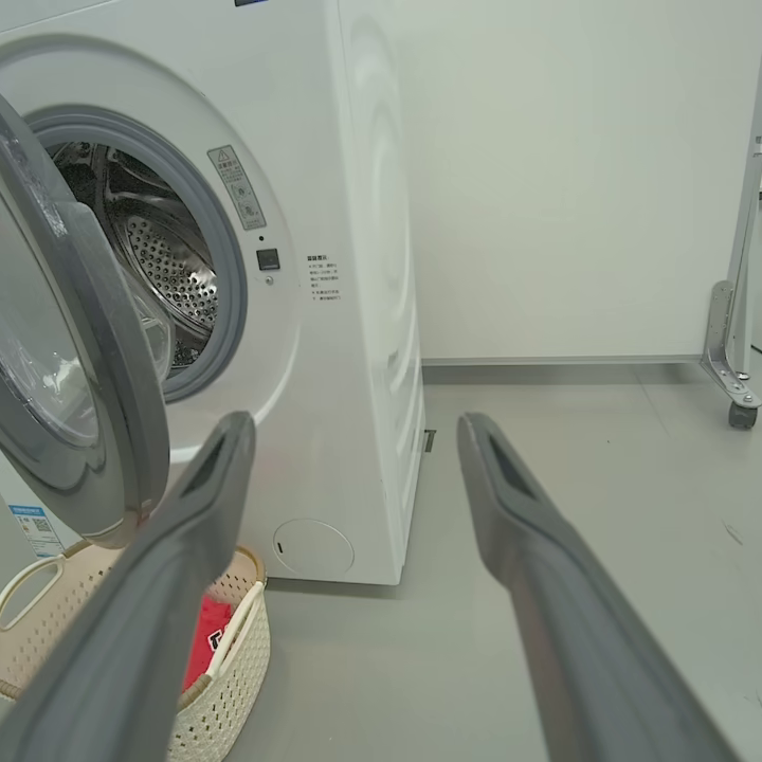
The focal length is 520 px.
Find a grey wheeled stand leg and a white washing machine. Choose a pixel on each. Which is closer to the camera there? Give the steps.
Grey wheeled stand leg: pixel (743, 411), depth: about 93.8 cm
White washing machine: pixel (206, 107), depth: about 47.4 cm
Comparison: 47.4 < 93.8
Answer: white washing machine
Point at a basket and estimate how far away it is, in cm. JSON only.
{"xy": [10, 647], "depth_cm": 58.7}
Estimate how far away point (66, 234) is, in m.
0.319
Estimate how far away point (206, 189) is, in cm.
52.2
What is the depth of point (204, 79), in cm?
45.8
